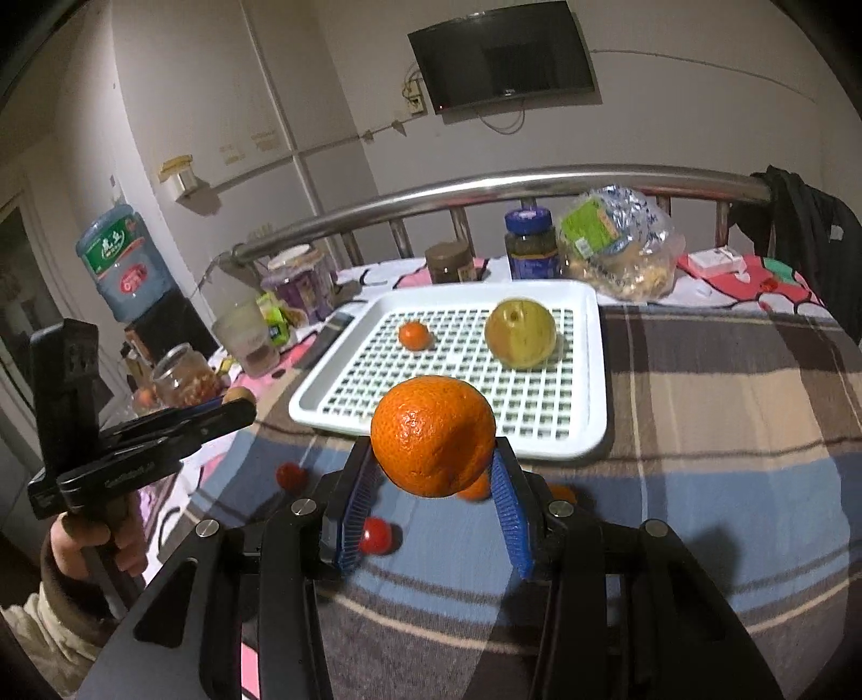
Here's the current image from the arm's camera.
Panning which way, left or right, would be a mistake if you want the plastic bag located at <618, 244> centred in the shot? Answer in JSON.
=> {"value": "left"}
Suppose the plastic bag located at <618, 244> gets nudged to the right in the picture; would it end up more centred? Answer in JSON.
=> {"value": "no"}
